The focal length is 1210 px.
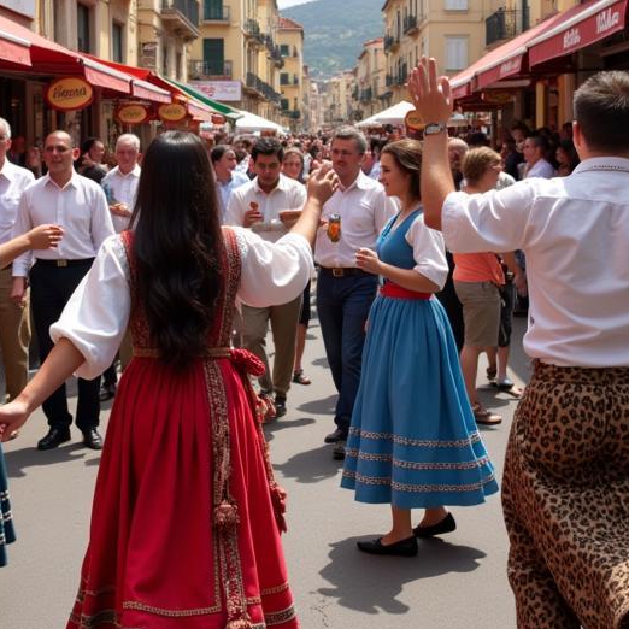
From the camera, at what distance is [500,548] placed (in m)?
5.91

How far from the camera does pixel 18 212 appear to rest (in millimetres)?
8314

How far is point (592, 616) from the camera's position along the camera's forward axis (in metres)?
3.25

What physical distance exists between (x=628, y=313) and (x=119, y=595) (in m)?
1.76

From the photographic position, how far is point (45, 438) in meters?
8.10

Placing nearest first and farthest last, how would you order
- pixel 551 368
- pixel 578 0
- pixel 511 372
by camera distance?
pixel 551 368, pixel 511 372, pixel 578 0

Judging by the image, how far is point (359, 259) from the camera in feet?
17.9

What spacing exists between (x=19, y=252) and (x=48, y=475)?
9.50 feet

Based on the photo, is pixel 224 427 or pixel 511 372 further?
pixel 511 372

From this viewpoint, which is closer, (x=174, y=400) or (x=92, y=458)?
(x=174, y=400)

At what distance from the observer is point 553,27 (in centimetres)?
1260

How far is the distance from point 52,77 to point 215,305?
15.1m

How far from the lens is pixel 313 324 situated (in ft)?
47.8

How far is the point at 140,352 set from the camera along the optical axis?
3.84 metres

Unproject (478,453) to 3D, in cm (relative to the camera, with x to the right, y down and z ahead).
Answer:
(80, 68, 593)

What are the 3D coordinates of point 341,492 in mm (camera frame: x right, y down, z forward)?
(154, 1003, 6913)

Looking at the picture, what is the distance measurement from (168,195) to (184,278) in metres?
0.26

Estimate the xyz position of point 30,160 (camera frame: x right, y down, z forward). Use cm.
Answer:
(-409, -222, 1746)

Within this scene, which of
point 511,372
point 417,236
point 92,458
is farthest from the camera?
point 511,372

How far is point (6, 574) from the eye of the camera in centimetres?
554

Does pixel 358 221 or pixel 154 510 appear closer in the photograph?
pixel 154 510

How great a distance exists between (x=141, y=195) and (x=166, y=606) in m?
1.25

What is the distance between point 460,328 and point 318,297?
1.54m
